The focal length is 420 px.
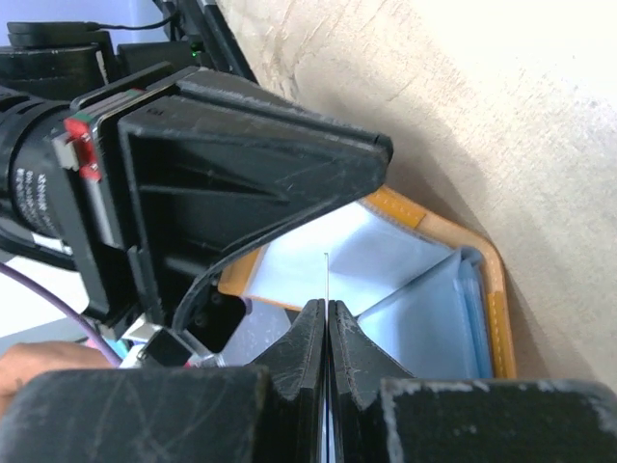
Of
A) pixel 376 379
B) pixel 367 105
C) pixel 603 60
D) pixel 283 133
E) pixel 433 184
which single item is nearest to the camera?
pixel 376 379

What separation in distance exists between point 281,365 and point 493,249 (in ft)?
0.300

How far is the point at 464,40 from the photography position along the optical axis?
0.429ft

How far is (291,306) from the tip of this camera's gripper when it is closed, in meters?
0.055

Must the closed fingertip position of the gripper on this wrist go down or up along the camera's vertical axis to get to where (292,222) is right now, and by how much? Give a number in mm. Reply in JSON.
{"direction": "up", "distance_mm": 31}

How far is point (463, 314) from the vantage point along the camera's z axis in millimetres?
136

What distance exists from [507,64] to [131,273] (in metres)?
0.158

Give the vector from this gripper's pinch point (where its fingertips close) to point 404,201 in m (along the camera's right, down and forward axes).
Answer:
(0.025, -0.038, -0.008)

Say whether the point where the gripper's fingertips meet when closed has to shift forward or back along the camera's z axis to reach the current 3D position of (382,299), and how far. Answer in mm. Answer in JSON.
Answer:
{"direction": "forward", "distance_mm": 31}

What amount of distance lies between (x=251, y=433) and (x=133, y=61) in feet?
1.074

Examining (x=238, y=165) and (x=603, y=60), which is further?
(x=238, y=165)

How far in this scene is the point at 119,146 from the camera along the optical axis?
13.3 centimetres

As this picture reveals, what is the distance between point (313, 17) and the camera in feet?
0.672

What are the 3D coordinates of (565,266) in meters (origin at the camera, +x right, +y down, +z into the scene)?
(0.076, 0.010, 0.119)

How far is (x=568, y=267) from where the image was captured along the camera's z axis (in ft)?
0.388

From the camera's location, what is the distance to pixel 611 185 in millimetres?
102

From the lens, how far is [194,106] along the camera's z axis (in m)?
0.138

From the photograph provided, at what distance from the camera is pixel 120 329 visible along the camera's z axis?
6.82 inches

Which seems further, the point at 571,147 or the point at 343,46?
the point at 343,46

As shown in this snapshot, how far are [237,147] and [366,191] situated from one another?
4.3cm

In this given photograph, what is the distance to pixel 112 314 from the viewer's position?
0.563 feet

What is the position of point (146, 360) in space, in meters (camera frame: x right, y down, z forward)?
(-0.087, 0.069, 0.228)

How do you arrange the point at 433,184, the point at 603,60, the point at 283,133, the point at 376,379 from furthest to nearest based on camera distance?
the point at 433,184
the point at 283,133
the point at 603,60
the point at 376,379

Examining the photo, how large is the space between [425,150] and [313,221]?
5.1 centimetres

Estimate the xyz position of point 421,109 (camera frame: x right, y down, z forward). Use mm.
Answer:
(43, -46, 156)

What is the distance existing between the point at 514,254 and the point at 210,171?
4.15 inches

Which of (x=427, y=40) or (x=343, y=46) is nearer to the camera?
(x=427, y=40)
